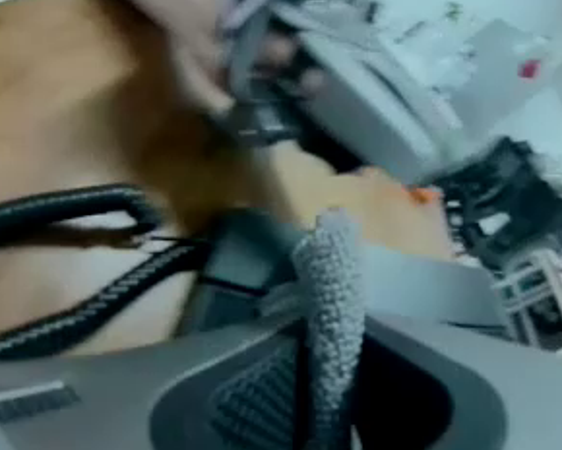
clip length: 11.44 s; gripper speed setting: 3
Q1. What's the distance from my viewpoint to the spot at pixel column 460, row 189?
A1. 2.16 m

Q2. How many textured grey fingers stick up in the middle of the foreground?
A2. Just one.

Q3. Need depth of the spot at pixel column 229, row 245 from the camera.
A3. 0.16 m

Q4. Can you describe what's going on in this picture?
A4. This is a blurry view past a grey gripper with a textured finger, with thick black ribbed tubing or cable to the left. Behind it is a brown, wood-like surface and what looks like a hand near a grey device at the top. The right side is bright and cluttered with assorted items.

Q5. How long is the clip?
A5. The clip is 11.44 s long.

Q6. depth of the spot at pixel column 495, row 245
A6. 1.67 m

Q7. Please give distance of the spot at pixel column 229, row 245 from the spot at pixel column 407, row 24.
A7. 2.55 m

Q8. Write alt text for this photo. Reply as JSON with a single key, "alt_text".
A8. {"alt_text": "Blurry close-up of a grey gripper with a textured finger in front of a wooden surface, with a cluttered area behind it"}

